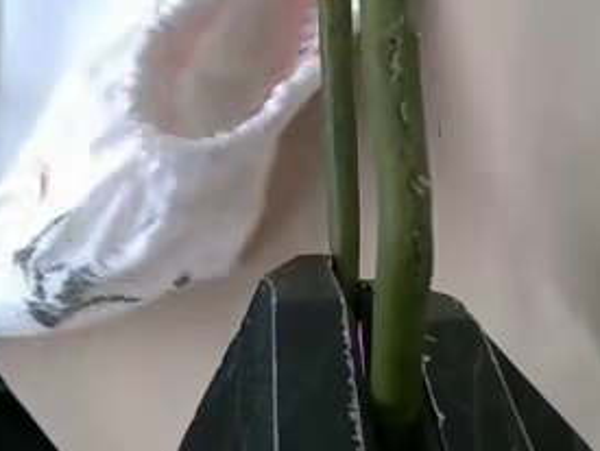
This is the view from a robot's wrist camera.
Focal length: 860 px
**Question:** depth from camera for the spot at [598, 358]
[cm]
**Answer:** approximately 11.1 centimetres

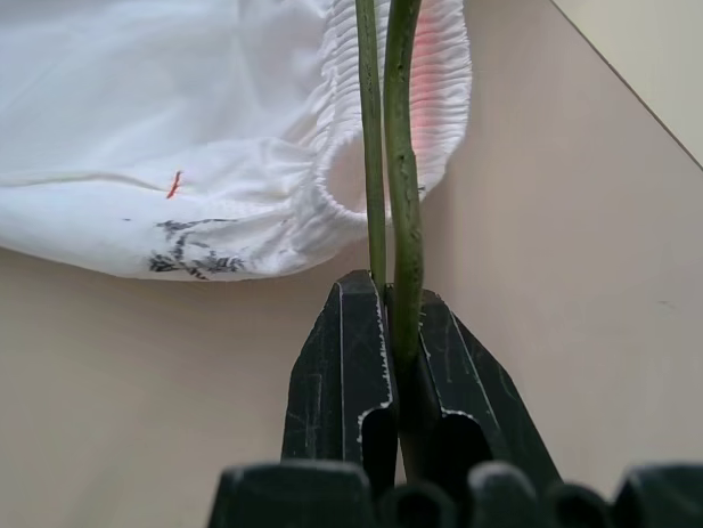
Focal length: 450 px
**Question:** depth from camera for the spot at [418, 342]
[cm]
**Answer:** approximately 6.9 centimetres

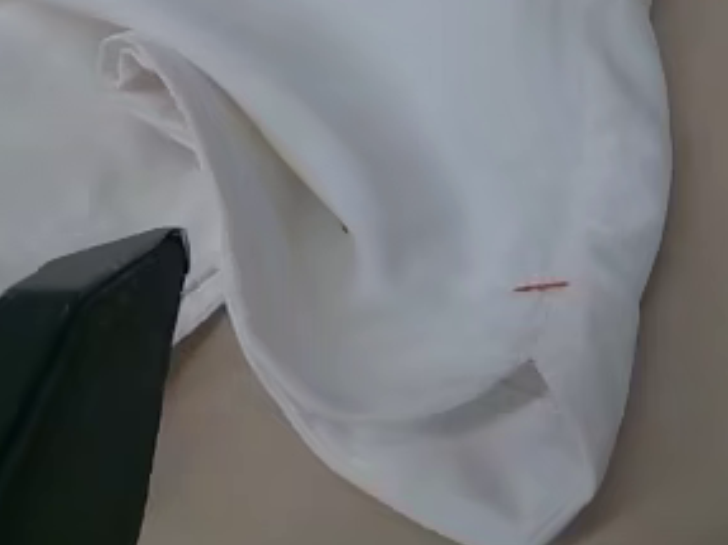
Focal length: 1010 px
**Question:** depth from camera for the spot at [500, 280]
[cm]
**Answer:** approximately 16.4 centimetres

